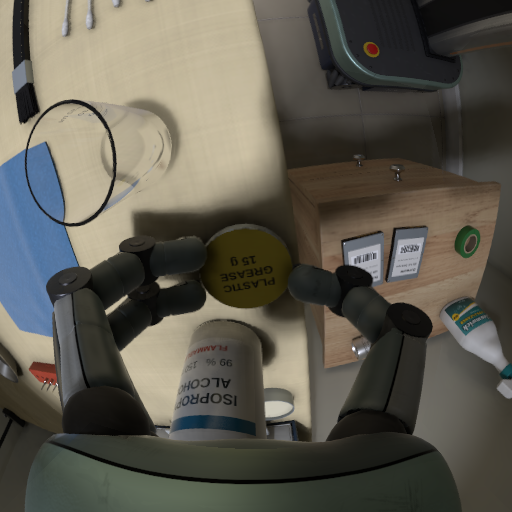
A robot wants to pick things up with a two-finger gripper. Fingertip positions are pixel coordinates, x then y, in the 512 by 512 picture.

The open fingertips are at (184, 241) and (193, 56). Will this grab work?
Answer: No

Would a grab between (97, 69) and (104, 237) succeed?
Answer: Yes

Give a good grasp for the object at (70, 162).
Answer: [[104, 81], [121, 225]]

